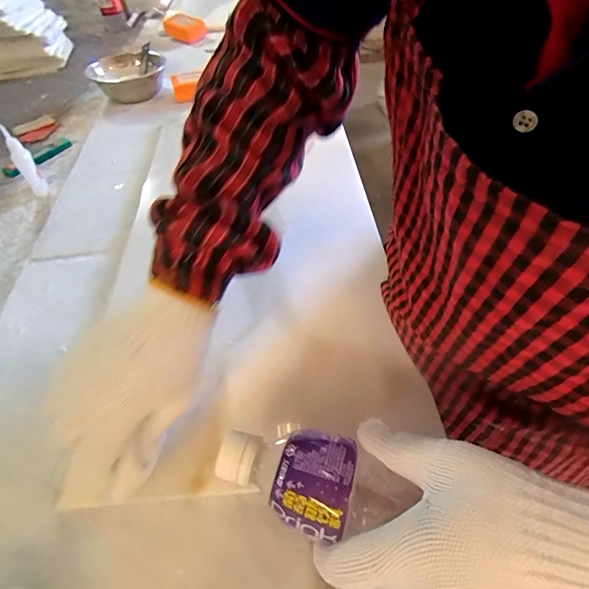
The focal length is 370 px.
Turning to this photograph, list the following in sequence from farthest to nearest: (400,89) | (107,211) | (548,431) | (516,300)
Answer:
1. (107,211)
2. (548,431)
3. (400,89)
4. (516,300)

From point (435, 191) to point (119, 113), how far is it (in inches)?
28.09

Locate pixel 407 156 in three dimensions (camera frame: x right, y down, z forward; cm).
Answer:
(6.5, -7.9, 21.2)

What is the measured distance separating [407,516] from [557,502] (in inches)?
2.70

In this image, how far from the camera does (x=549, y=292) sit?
0.467 ft

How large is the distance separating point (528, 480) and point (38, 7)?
122.7cm

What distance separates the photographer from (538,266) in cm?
13.9

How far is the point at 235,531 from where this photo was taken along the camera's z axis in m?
0.265

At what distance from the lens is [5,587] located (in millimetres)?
250

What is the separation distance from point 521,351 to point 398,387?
0.158 metres

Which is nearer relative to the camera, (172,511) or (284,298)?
(172,511)

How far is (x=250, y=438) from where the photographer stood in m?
0.242

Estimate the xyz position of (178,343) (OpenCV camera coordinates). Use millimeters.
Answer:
(-82, 35, 263)

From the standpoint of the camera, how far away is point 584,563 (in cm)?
15.1

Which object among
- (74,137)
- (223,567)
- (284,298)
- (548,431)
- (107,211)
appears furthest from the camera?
(74,137)

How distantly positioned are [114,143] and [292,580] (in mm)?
652

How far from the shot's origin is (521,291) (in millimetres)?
153

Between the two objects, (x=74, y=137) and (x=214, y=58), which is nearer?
(x=214, y=58)

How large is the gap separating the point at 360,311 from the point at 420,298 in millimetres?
132

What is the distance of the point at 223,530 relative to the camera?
267 millimetres

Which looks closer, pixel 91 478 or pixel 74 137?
pixel 91 478

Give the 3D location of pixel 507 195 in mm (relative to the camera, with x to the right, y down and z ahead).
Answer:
(75, -35, 130)

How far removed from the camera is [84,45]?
948 millimetres
